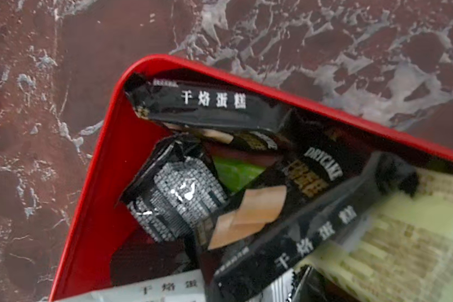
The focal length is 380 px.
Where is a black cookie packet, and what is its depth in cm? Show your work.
Position in the image: (335, 178)
Opposite edges: (202, 273), (377, 151)
Span in pixels = √((377 − 202)² + (273 − 151)²) = 213 px
True span ≈ 6.8 cm
Distance from the camera = focal length × true span ÷ span in pixels = 380 × 6.8 ÷ 213 = 12.1 cm
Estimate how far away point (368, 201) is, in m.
0.115
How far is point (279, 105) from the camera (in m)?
0.133
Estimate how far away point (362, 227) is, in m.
0.125
